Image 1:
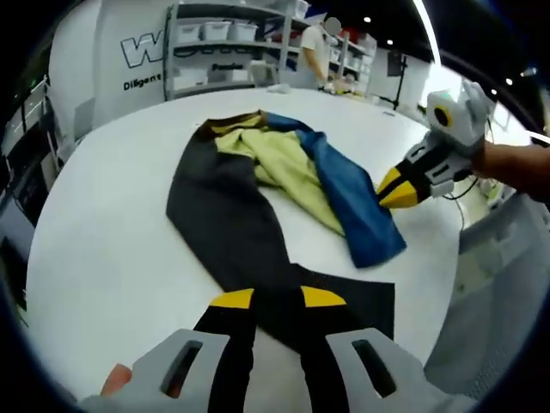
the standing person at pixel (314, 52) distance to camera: 113.0cm
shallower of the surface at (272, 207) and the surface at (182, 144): the surface at (272, 207)
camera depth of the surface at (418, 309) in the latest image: 12.1cm
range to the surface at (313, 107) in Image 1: 64.7cm
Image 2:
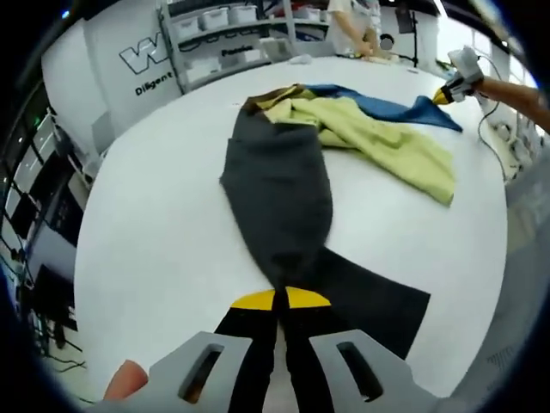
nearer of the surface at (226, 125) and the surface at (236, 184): the surface at (236, 184)
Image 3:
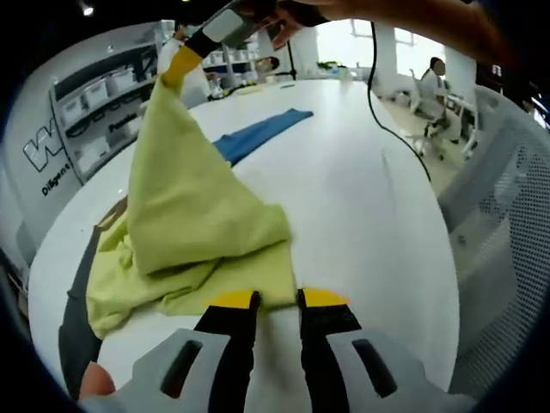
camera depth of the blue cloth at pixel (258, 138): 33.8cm
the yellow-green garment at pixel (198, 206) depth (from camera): 13.3cm
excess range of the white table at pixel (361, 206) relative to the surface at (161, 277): 4.8cm
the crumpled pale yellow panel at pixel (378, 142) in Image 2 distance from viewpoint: 19.5cm
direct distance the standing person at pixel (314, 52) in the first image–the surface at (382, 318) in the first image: 175.1cm
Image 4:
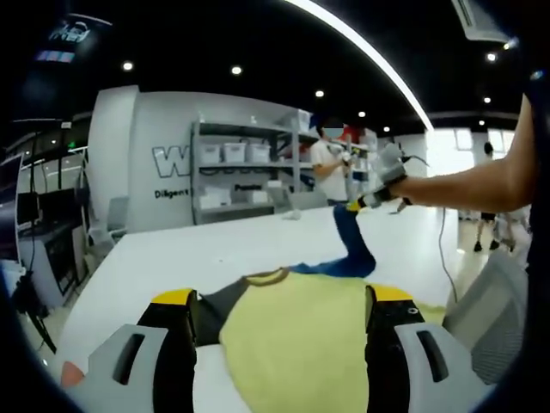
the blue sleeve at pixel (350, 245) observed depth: 45.8cm
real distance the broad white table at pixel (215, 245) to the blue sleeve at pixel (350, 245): 51.8cm
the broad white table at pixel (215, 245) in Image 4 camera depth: 70.5cm
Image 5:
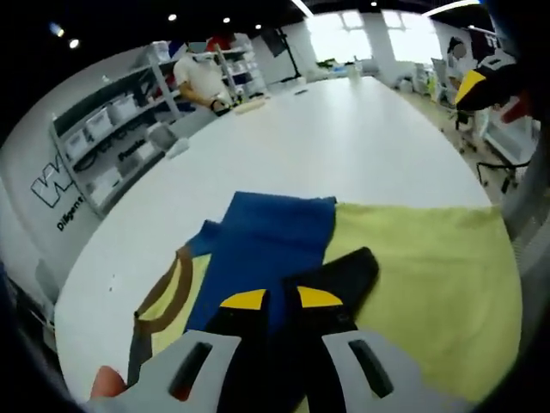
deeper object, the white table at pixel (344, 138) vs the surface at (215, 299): the white table at pixel (344, 138)
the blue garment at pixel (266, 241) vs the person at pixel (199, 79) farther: the person
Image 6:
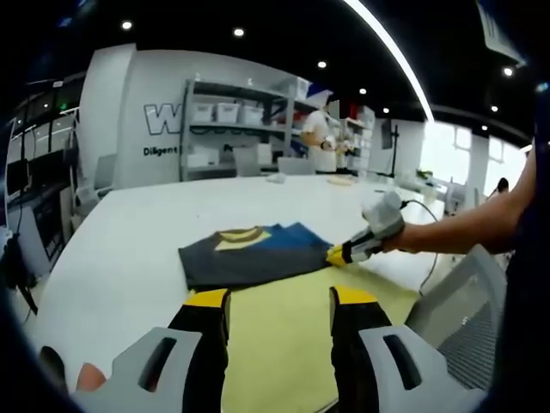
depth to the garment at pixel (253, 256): 37.8cm
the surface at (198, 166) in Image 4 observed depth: 195.4cm
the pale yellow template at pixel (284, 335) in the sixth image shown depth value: 20.3cm
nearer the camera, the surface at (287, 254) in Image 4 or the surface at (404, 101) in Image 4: the surface at (287, 254) in Image 4
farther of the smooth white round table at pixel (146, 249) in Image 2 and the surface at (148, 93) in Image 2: the surface at (148, 93) in Image 2
